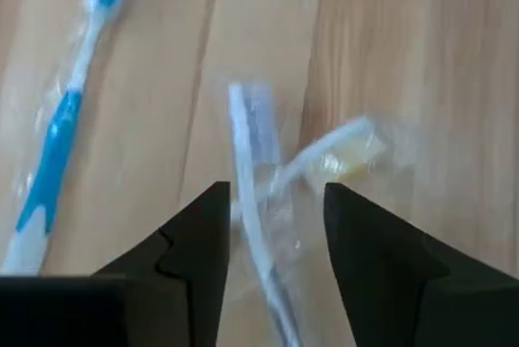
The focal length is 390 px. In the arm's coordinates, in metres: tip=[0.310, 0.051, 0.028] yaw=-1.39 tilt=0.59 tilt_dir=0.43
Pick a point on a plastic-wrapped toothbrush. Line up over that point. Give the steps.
Plastic-wrapped toothbrush: at (255, 133)
Going straight down, the gripper lands at: (285, 199)
Error right in the image ~ -0.011 m
Error up in the image ~ 0.025 m
Image right, in the arm's axes = (cos(yaw), sin(yaw)) = (cos(-1.39), sin(-1.39)) = (0.180, -0.984)
Image up, in the arm's axes = (-sin(yaw), cos(yaw)) = (0.984, 0.180)
Move = error right * image right + error up * image up = -0.011 * (0.180, -0.984) + 0.025 * (0.984, 0.180) = (0.023, 0.015) m
Goal = tip + move = (0.310, 0.051) + (0.023, 0.015) = (0.333, 0.066) m
Length of the move = sqrt(0.023**2 + 0.015**2) = 0.027 m
Lined up before moving (within 0.02 m)? 0.027 >= 0.02, so no
